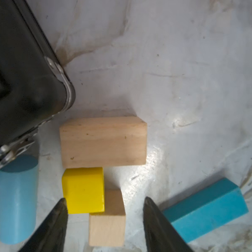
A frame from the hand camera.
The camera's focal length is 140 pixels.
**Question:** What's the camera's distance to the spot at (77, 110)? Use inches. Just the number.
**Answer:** 4.6

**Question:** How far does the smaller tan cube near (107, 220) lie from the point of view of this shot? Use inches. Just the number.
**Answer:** 4.3

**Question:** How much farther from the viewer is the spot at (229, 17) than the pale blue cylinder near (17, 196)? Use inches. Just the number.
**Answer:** 1.0

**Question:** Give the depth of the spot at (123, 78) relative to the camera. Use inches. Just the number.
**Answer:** 4.6

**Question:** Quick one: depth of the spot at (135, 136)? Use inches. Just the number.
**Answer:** 3.9

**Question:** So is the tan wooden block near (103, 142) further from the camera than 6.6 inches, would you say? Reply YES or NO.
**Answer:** NO

